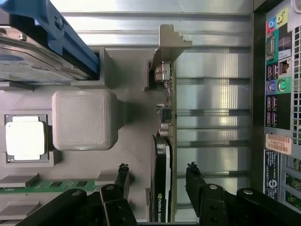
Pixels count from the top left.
is the gpu near column 162, row 150 closer than 10 centimetres to the camera
A: No
B: Yes
A: No
Would you say the spot at pixel column 260, row 84 or the spot at pixel column 286, row 112 is farther from the camera?
A: the spot at pixel column 260, row 84
B: the spot at pixel column 286, row 112
A: the spot at pixel column 260, row 84
Give the depth of the computer case near column 278, row 94 relative to the camera.
A: 9.2 centimetres
B: 19.7 centimetres
B: 19.7 centimetres
How much distance separates the camera from the spot at pixel column 65, row 12?
A: 22.5 centimetres
B: 11.7 centimetres
C: 43.0 centimetres
D: 82.4 centimetres
A: 22.5 centimetres
